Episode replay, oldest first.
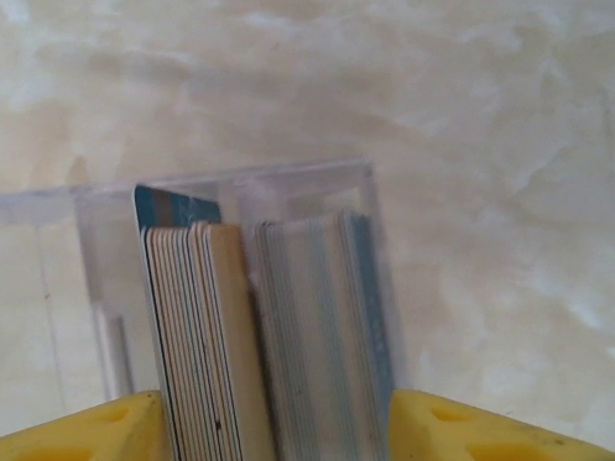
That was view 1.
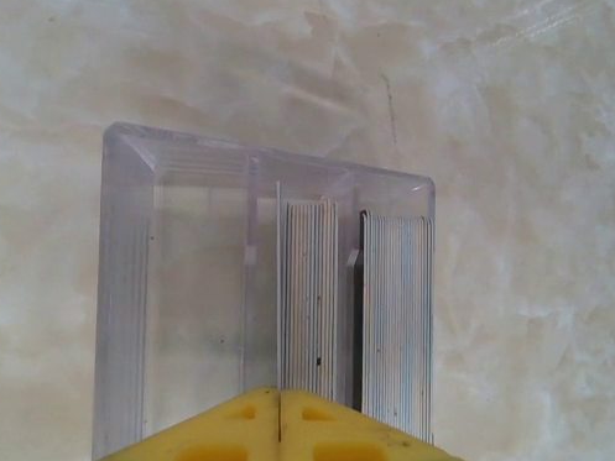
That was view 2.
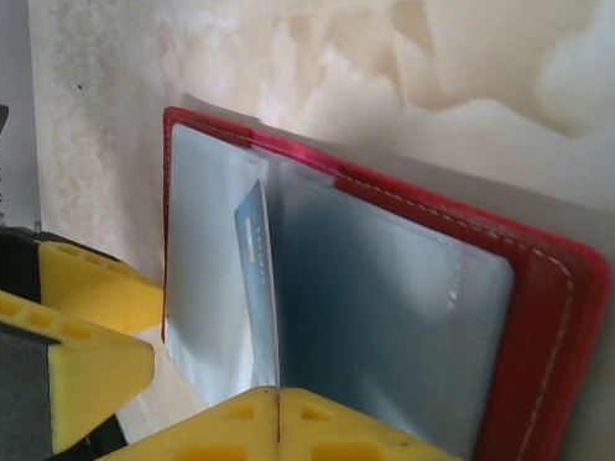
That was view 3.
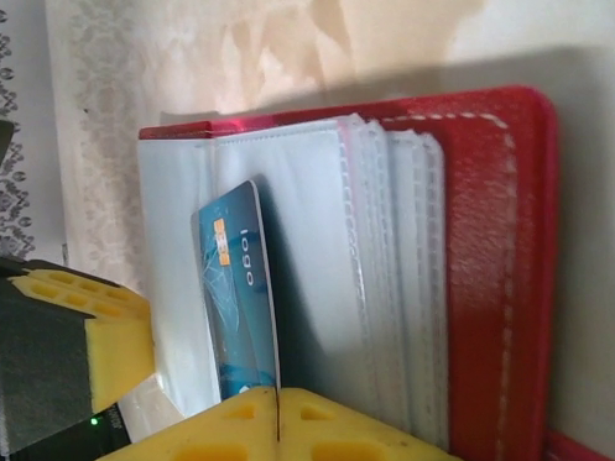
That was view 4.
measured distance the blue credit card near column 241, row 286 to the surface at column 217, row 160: 4cm
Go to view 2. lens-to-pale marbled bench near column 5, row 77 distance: 14cm
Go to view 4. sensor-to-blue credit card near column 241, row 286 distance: 11cm
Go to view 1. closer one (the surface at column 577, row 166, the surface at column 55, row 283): the surface at column 55, row 283
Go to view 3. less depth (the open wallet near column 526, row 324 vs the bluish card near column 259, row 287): the open wallet
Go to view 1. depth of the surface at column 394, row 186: 17cm
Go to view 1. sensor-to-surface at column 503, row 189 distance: 18cm
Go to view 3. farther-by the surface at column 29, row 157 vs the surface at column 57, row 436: 42cm
